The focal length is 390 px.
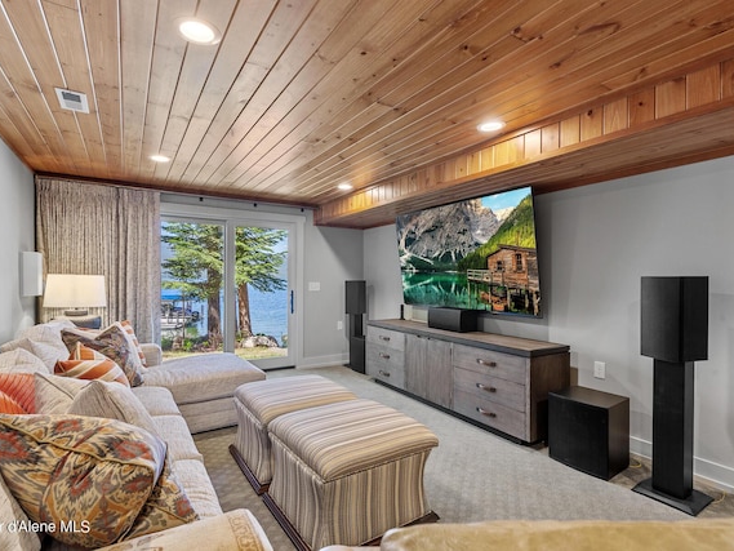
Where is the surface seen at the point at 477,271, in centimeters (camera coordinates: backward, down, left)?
(-373, -4, -108)

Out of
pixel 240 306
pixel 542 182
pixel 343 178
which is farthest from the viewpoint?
pixel 240 306

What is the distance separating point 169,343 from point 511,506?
421cm

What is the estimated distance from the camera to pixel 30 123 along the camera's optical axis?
8.56 feet

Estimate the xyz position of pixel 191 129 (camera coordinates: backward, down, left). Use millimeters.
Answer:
(-2668, -994, 1194)

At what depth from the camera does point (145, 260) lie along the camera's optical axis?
4.43m

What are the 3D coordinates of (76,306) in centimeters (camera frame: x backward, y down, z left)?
(-363, 29, 268)

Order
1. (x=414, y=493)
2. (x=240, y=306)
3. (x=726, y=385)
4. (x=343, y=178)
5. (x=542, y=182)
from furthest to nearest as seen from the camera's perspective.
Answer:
(x=240, y=306), (x=343, y=178), (x=542, y=182), (x=726, y=385), (x=414, y=493)

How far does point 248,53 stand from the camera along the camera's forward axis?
1728mm

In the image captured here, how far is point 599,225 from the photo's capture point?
9.98ft

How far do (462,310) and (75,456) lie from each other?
3351mm

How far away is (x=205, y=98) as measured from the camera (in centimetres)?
219

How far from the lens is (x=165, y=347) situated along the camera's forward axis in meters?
4.81

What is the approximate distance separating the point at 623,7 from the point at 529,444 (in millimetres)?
2782

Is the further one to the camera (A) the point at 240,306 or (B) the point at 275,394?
(A) the point at 240,306

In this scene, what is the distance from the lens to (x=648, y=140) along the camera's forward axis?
6.91ft

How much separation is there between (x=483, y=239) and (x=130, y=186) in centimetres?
385

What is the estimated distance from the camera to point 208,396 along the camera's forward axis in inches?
129

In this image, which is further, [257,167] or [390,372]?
[390,372]

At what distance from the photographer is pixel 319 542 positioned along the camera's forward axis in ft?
5.79

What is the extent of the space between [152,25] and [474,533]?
1941mm

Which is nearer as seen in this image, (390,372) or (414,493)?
(414,493)

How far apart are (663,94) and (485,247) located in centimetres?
187
